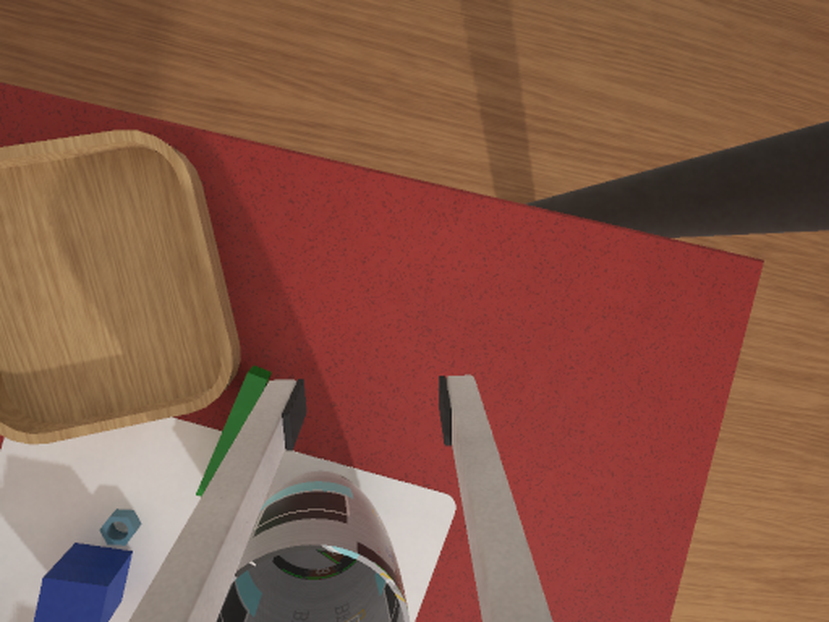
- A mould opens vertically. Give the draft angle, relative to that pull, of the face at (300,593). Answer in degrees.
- 13°
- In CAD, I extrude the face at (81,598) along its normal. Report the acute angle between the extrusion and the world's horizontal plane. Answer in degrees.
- 90°
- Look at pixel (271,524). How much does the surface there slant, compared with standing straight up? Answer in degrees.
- 2°
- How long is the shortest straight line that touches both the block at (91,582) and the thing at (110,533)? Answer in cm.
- 0.7 cm
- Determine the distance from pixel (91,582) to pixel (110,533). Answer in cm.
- 2.6 cm
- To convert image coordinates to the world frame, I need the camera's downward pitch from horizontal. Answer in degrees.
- 80°
